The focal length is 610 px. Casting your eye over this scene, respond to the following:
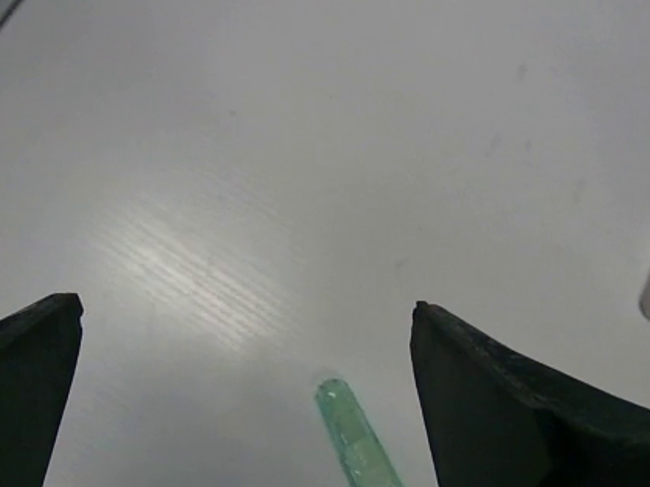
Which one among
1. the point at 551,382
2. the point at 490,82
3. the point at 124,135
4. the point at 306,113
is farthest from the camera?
the point at 490,82

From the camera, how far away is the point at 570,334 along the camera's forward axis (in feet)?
1.31

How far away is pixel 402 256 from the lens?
1.267ft

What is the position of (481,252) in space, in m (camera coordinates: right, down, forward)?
(0.098, 0.005, 0.397)

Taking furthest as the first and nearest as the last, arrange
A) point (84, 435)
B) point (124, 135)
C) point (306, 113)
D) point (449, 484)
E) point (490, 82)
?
point (490, 82) > point (306, 113) > point (124, 135) > point (84, 435) > point (449, 484)

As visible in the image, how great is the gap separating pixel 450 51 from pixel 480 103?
0.04 m

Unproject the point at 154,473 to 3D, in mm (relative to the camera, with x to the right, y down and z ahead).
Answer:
(-97, 130, 336)

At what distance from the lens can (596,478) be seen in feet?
0.22

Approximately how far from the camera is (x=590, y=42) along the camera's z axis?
0.44 metres

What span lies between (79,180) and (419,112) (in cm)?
21.9

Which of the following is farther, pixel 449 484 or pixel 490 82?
pixel 490 82

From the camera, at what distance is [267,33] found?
39.3 cm

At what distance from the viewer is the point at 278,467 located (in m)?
0.35

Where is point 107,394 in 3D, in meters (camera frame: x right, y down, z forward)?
(-0.124, 0.087, 0.338)

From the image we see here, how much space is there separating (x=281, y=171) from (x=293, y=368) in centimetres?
12.1

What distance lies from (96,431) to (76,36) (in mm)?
241

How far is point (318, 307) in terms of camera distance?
0.37 meters

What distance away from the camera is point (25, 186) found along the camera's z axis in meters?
0.35

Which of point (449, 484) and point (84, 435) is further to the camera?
point (84, 435)

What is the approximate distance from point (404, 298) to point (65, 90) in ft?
0.80

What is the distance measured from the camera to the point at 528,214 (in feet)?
1.34

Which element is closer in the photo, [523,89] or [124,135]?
[124,135]

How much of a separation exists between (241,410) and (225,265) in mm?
85
